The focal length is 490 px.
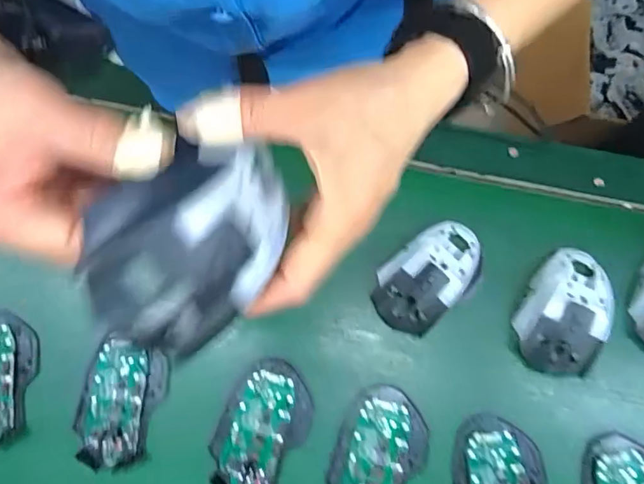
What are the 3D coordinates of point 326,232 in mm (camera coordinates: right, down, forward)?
(1, -5, 212)

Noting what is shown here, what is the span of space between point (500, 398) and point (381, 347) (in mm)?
111

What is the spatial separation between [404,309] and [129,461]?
10.71 inches

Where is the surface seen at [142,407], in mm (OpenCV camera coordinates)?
(-161, 145, 441)

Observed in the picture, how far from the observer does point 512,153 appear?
50.5 cm

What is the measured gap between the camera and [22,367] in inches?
17.53

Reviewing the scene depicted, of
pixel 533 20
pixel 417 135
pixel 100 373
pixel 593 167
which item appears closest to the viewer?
pixel 417 135

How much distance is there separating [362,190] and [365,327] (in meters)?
0.277

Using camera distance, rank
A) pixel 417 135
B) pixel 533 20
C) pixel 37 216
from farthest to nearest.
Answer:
pixel 533 20 → pixel 417 135 → pixel 37 216

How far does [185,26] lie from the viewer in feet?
0.844

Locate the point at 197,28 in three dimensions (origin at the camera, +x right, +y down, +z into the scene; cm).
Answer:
(-6.9, -11.7, 25.8)

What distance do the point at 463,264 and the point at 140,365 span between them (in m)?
0.302

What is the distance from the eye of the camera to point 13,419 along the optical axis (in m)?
0.434

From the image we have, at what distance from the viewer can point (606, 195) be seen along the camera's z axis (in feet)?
1.624

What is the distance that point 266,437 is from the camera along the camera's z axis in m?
0.434

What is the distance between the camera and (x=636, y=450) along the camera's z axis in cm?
44.3

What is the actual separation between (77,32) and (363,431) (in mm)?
373

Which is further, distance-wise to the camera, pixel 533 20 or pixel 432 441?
pixel 432 441

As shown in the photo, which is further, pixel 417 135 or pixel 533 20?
pixel 533 20

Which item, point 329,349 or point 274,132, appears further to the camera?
point 329,349

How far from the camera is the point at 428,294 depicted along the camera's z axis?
0.444 metres

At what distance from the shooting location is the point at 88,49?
0.886 ft

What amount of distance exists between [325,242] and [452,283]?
259 millimetres
